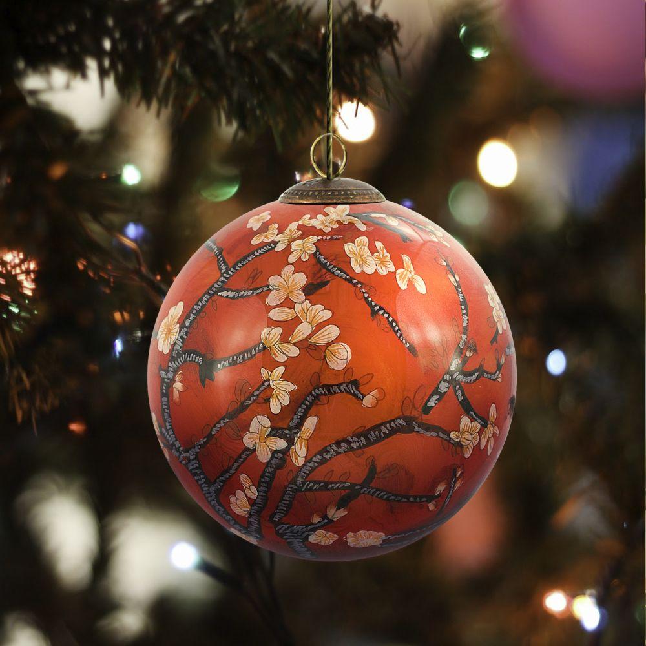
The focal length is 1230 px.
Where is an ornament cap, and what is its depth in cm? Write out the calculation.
Location: (332, 192)
Edges: (280, 196), (381, 192)
Span in the image = √((381 - 280)² + (196 - 192)²) = 101 px
Physical span ≈ 2.2 cm
Distance = focal length · physical span / span in the image = 1230 · 2.2 / 101 = 26.8 cm
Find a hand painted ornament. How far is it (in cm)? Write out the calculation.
Location: (331, 375)
Edges: (329, 559), (336, 179)
Span in the image = √((336 - 329)² + (559 - 179)²) = 380 px
Physical span ≈ 7.7 cm
Distance = focal length · physical span / span in the image = 1230 · 7.7 / 380 = 24.9 cm
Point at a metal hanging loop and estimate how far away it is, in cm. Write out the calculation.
Location: (329, 148)
Edges: (327, 132), (330, 179)
Span in the image = √((330 - 327)² + (179 - 132)²) = 47 px
Physical span ≈ 1.1 cm
Distance = focal length · physical span / span in the image = 1230 · 1.1 / 47 = 28.8 cm
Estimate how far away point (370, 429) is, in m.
0.24
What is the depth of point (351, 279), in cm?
24.6
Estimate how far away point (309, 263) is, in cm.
24.7
